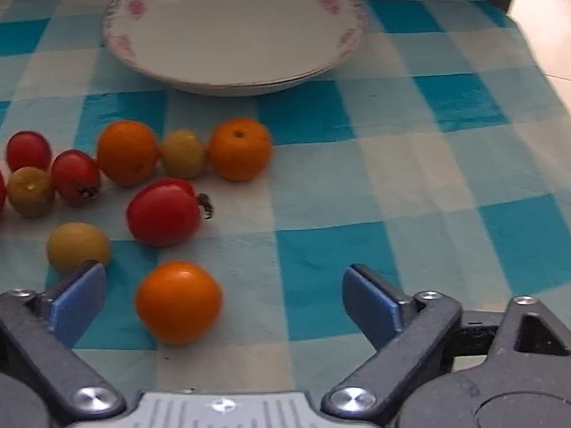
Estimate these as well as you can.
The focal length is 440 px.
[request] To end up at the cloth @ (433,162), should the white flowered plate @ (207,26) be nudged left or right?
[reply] right
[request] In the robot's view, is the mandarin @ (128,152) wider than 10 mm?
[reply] yep
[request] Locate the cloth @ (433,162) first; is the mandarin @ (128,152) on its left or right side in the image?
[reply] left
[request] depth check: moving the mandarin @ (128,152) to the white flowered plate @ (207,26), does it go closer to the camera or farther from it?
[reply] farther
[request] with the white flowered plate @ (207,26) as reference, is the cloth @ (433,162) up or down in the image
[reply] down
